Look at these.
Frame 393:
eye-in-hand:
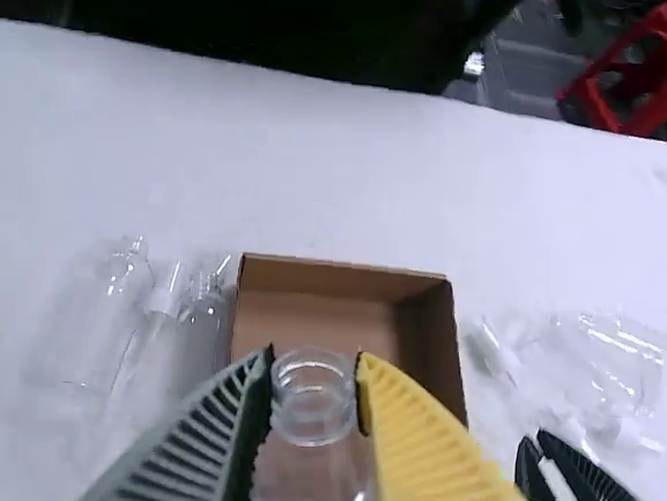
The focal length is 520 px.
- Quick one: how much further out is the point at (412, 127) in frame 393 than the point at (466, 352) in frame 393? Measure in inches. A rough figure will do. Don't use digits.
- four inches
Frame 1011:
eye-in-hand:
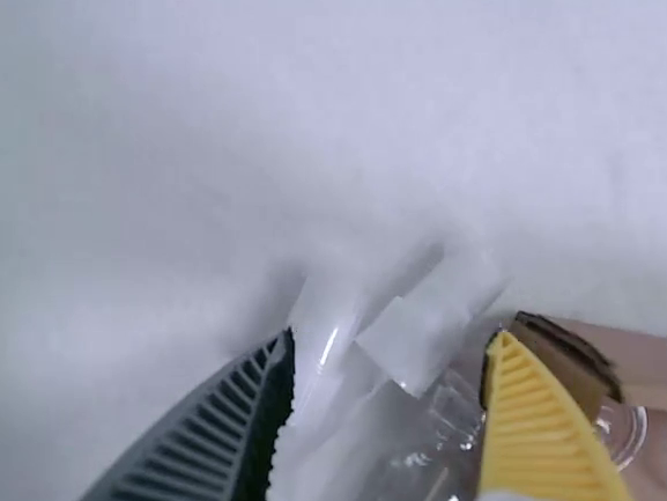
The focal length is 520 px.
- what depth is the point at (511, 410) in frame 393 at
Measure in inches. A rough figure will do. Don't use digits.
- sixteen inches
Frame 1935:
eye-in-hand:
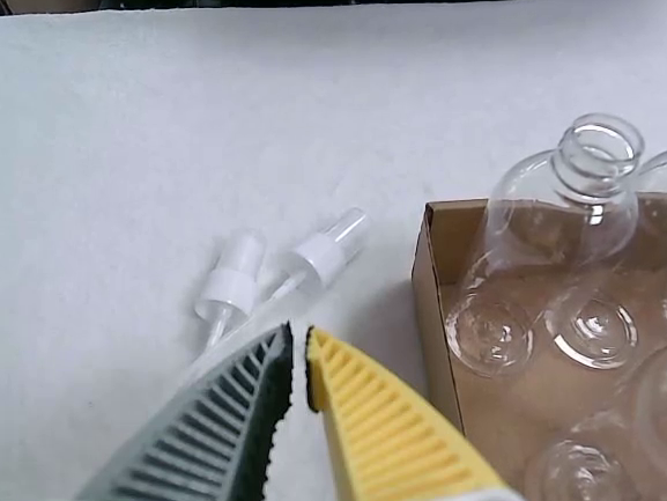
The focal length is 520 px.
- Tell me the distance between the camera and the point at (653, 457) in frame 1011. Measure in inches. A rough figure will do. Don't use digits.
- six inches
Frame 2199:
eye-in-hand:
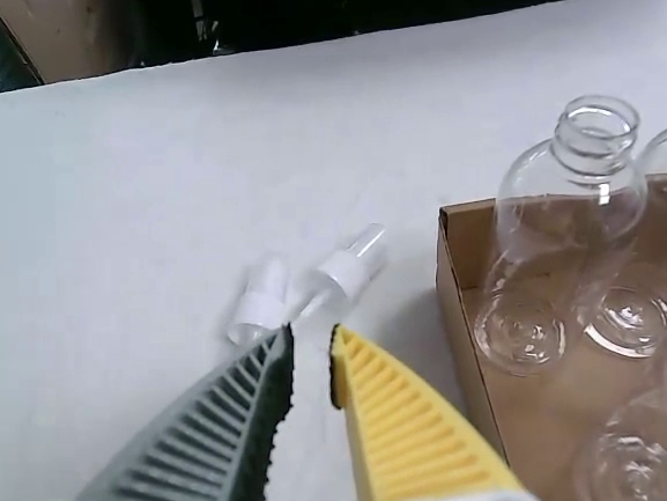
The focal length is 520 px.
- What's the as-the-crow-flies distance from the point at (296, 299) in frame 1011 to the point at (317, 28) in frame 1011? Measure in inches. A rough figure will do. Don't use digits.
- three inches
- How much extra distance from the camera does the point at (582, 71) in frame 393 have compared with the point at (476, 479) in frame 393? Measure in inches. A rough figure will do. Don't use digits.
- seventy-six inches
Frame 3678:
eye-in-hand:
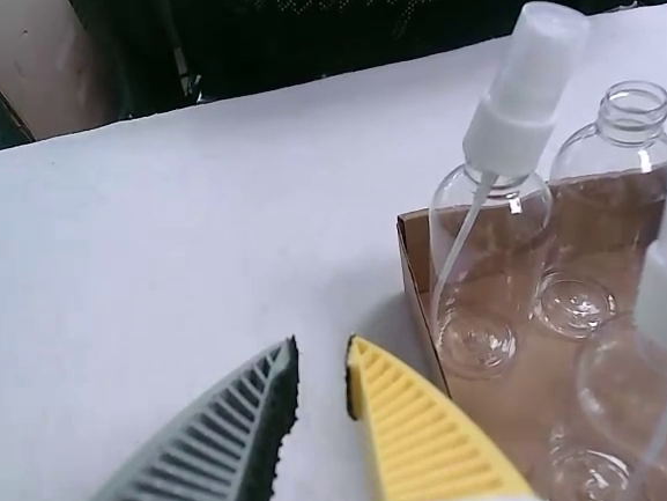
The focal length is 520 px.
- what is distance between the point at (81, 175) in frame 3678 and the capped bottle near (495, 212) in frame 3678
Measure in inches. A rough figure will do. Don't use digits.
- twelve inches
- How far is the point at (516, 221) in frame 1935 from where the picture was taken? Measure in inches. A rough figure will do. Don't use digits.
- seven inches
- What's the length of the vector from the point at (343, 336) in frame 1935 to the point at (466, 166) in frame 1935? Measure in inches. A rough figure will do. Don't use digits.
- five inches
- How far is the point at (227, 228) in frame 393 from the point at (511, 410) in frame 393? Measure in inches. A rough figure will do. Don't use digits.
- eleven inches
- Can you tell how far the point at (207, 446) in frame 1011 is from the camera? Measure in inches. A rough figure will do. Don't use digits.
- four inches
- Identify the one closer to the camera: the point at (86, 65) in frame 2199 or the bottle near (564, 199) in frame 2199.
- the bottle near (564, 199) in frame 2199
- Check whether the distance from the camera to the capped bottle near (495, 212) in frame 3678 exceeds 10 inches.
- no
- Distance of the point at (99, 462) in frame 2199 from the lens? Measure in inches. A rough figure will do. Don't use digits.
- eight inches
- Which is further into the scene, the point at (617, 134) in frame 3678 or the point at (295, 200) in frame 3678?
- the point at (295, 200) in frame 3678
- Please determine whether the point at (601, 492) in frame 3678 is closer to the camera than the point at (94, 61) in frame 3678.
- yes
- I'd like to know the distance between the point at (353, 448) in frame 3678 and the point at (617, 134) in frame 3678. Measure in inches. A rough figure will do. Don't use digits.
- six inches
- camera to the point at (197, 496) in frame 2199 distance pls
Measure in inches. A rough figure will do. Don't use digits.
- three inches
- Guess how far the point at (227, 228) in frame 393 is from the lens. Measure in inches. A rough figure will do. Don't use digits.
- seventeen inches
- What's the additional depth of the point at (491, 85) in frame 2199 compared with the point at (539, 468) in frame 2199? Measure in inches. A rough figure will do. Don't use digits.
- seven inches
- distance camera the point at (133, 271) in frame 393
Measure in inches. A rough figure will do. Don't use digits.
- fifteen inches
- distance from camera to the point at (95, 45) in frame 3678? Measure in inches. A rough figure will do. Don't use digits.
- forty-six inches
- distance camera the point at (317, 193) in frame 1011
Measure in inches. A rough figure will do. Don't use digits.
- six inches
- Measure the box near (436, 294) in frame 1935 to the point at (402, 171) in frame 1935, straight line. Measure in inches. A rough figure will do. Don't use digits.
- five inches
